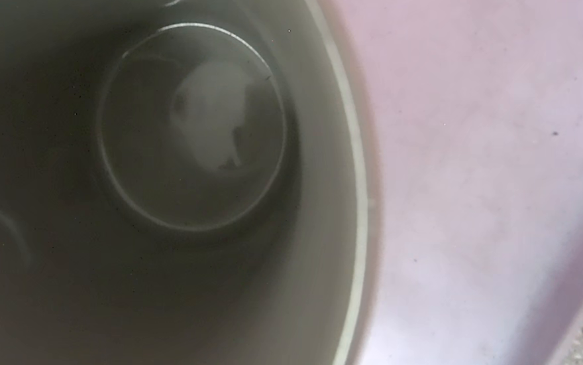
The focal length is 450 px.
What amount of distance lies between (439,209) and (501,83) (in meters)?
0.043

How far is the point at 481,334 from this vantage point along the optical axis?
0.167 metres

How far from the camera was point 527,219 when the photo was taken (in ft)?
0.524

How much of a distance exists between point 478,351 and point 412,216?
0.161 ft

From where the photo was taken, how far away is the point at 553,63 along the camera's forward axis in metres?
0.151

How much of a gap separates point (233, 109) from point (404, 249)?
7.3 centimetres

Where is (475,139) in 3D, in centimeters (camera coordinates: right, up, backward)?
(5.9, 1.4, -15.5)

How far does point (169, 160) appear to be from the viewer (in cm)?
14.9

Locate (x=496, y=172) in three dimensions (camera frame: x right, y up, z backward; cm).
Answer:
(6.6, 0.4, -15.7)

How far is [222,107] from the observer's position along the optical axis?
0.480 ft

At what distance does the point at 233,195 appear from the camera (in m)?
0.152

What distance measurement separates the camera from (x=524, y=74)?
0.496ft

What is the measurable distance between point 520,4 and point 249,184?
0.334ft

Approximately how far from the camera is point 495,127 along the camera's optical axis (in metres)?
0.154

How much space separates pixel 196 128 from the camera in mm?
147

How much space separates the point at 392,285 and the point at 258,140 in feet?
0.215

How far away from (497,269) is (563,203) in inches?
1.14

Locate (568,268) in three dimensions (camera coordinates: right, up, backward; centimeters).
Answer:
(8.8, -2.5, -16.0)
